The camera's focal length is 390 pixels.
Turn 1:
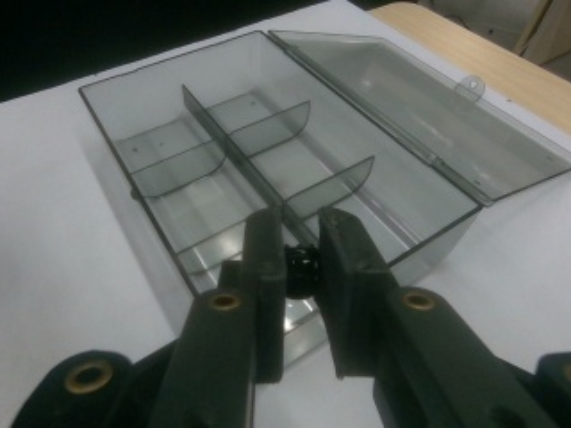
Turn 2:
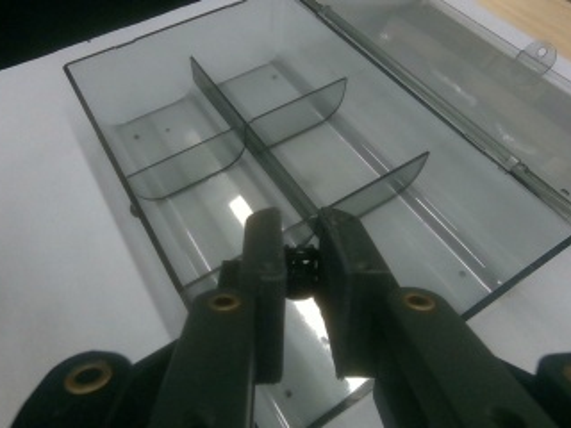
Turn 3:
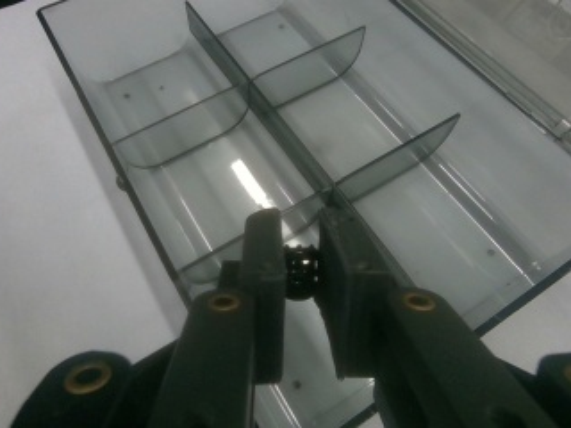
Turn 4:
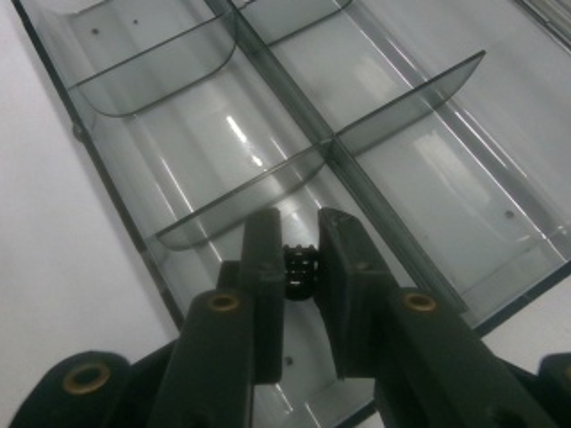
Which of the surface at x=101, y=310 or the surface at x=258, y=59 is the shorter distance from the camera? The surface at x=101, y=310 is closest.
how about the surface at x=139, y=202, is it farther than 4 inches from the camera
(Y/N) Y
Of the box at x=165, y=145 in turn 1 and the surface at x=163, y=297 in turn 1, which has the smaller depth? The surface at x=163, y=297 in turn 1, I think.
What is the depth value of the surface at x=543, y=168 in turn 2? Maybe 8.0 inches.
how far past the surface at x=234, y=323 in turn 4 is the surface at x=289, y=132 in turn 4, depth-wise 3.3 inches more distance.
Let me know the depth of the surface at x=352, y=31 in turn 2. The depth is 7.5 inches.
